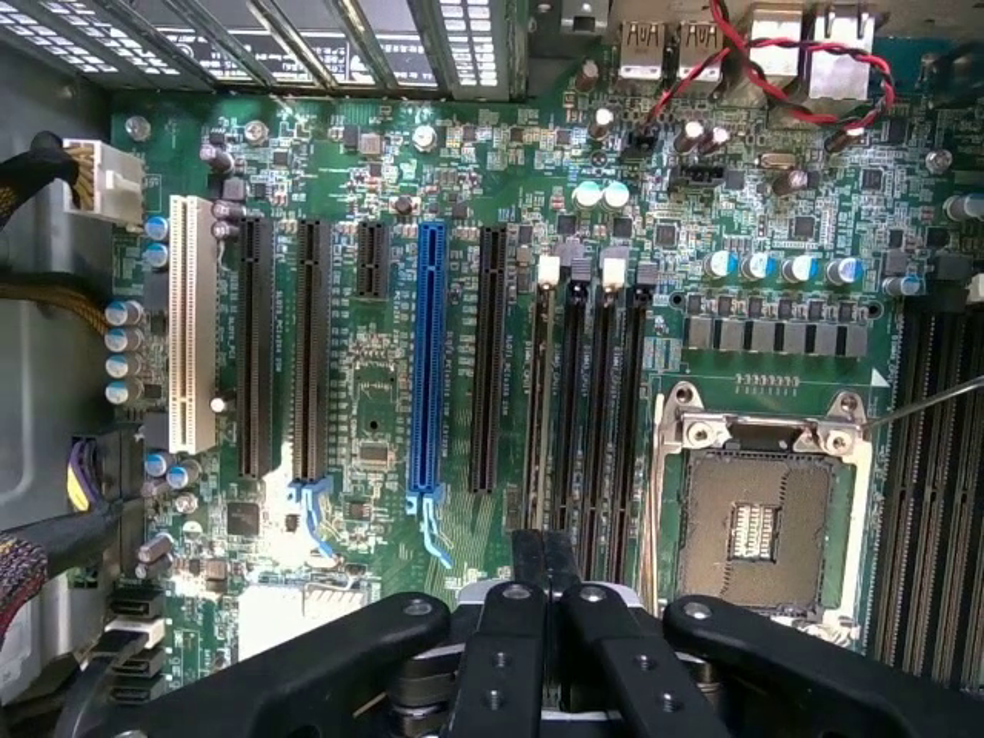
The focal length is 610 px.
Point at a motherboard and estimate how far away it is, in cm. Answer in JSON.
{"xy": [435, 329], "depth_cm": 20.1}
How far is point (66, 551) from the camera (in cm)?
15.3
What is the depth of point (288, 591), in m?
0.214
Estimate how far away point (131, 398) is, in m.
0.209
